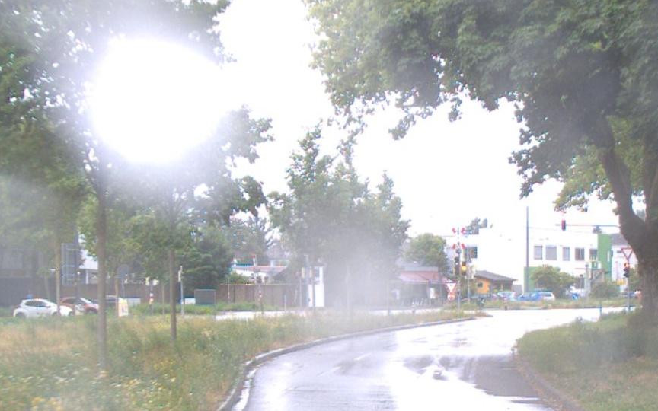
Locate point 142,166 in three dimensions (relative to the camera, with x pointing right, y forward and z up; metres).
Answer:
(-2.72, 18.05, 0.54)

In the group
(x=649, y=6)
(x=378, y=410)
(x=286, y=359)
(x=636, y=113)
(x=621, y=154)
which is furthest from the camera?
(x=621, y=154)

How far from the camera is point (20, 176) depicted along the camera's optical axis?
17747 mm

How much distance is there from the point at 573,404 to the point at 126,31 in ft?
25.4

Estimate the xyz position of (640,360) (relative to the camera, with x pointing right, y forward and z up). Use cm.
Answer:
(555, 2170, -263)

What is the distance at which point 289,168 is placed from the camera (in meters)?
43.6

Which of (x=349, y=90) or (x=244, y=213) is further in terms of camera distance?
(x=349, y=90)

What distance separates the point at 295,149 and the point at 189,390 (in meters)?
27.8

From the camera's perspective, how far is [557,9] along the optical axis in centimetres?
2001

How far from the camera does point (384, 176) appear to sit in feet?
188

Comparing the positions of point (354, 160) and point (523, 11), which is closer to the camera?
point (523, 11)

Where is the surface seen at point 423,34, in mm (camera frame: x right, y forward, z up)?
(1659, 21686, 2835)

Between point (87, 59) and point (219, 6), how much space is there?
193 cm

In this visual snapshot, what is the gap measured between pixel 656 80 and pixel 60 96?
817 centimetres

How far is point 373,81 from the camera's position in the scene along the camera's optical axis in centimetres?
2730

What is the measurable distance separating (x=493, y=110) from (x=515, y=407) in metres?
7.32

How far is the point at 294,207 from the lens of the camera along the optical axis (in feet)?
144

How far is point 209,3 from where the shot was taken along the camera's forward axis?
697 inches

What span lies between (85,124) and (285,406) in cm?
456

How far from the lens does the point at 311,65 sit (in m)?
29.6

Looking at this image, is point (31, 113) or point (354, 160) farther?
point (354, 160)

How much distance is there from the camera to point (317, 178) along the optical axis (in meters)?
43.2

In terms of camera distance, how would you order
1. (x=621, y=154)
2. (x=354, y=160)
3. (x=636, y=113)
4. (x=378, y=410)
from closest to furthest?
1. (x=378, y=410)
2. (x=636, y=113)
3. (x=621, y=154)
4. (x=354, y=160)
